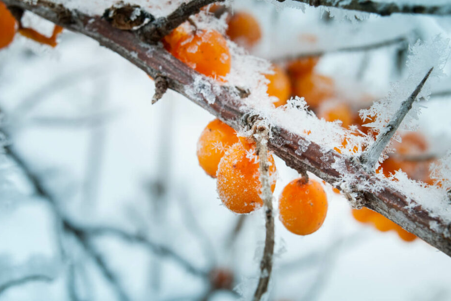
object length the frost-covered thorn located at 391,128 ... 0.6 inches
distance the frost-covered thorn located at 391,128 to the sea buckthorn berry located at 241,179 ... 0.7 inches
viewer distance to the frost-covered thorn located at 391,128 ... 1.8 inches
